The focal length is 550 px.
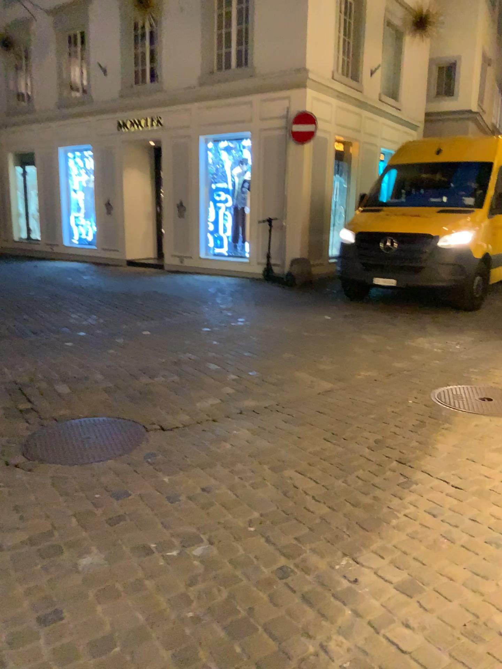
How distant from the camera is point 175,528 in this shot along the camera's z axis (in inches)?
93.8

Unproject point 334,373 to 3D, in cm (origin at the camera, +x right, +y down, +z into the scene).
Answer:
(72, 39, 469)

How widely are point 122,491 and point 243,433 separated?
3.05 feet

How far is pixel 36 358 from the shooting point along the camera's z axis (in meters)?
4.94

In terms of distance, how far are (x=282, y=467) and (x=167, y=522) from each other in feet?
2.48

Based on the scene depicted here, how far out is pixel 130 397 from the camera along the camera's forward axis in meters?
4.09

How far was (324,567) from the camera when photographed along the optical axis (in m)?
2.10

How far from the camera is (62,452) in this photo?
320 centimetres

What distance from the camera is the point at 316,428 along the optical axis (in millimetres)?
3498

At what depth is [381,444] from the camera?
324cm

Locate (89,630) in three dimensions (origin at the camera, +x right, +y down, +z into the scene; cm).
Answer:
(-52, 97, 178)

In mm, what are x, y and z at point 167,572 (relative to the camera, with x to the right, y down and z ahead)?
(-310, 920, 2078)

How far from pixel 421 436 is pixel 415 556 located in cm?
127

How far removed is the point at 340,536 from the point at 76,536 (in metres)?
1.11

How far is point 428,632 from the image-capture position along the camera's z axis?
5.79 feet

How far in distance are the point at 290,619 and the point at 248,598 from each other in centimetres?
17

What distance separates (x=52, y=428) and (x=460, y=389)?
2981 mm

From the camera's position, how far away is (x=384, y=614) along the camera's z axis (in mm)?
1849
